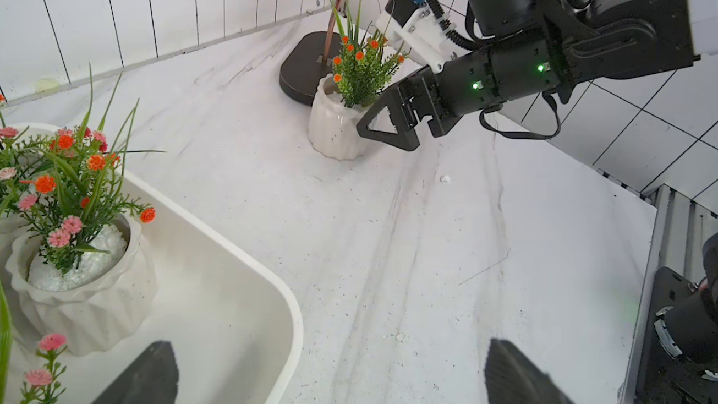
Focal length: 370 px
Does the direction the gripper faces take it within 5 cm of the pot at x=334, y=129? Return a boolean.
False
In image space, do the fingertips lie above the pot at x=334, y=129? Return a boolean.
False
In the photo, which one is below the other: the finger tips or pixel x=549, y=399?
Pixel x=549, y=399
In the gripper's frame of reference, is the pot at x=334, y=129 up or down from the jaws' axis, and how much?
Down 10.9 cm
